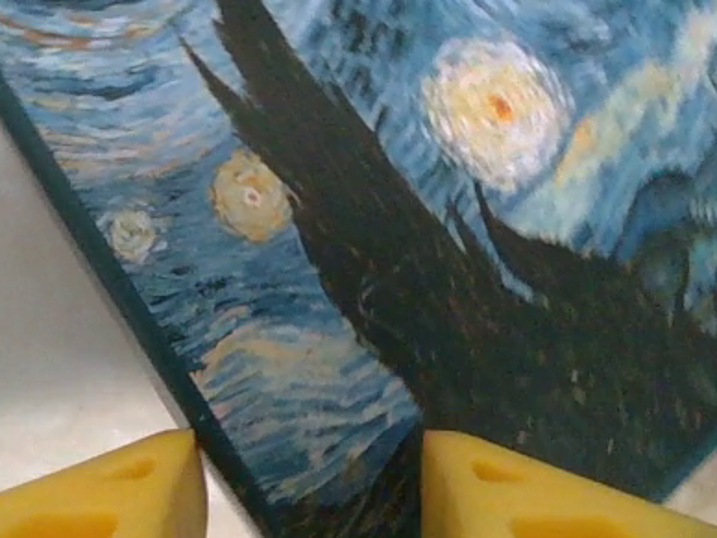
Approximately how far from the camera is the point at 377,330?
99mm

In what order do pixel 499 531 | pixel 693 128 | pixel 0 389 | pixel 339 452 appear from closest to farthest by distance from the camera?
pixel 499 531, pixel 339 452, pixel 693 128, pixel 0 389

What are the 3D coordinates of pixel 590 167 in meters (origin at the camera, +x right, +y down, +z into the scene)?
(0.035, -0.016, 0.112)

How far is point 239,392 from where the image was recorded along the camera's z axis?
9.2 cm

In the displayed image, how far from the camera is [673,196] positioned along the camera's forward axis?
4.59 inches

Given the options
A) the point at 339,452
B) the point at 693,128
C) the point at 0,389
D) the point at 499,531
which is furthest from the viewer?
the point at 0,389

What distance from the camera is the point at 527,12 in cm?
11.0

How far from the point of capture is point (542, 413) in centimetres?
10.6

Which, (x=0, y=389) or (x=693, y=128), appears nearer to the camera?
(x=693, y=128)

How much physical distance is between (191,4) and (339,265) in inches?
1.56

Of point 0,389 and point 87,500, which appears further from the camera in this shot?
point 0,389

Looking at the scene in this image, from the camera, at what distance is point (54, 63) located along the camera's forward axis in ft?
0.28

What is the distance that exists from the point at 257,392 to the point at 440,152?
0.04 meters

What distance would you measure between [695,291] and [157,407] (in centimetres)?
10.8

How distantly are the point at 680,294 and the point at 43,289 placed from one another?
0.12m

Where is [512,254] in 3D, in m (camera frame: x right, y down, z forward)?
(0.022, -0.002, 0.106)

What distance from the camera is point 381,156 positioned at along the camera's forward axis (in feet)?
0.33

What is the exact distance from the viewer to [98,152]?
87 millimetres

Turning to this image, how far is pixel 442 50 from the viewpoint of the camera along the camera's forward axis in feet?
0.34

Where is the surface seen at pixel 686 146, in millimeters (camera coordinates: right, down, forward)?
(52, -20, 118)

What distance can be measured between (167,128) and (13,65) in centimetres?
2.0

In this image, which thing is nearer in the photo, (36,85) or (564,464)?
(36,85)

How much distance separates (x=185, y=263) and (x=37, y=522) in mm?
33
